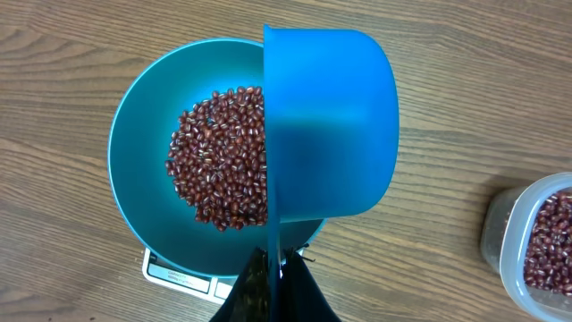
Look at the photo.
Tell me which of the surface at 522,151 and the surface at 534,210 sits nearer to the lens. Return JSON.
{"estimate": "surface at 534,210"}

Need depth of the surface at 193,214 from the camera. Measure in cm. No need to be exact. Return JSON.
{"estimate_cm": 25}

What's the camera depth reading for the surface at 78,61, in cm? No need to be exact. Return JSON.
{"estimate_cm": 31}

